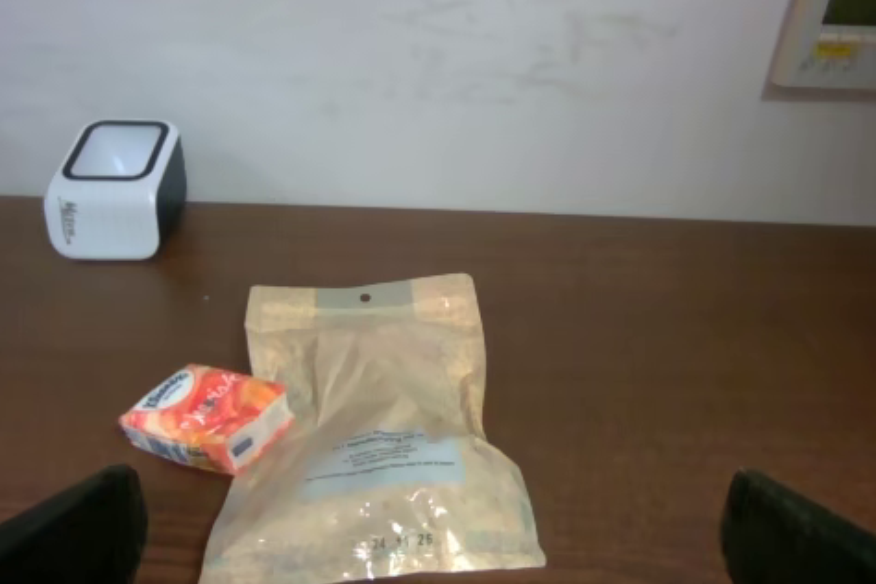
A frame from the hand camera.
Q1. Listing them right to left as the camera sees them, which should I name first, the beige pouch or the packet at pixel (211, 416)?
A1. the beige pouch

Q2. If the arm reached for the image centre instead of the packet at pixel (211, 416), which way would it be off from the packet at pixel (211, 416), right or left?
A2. right

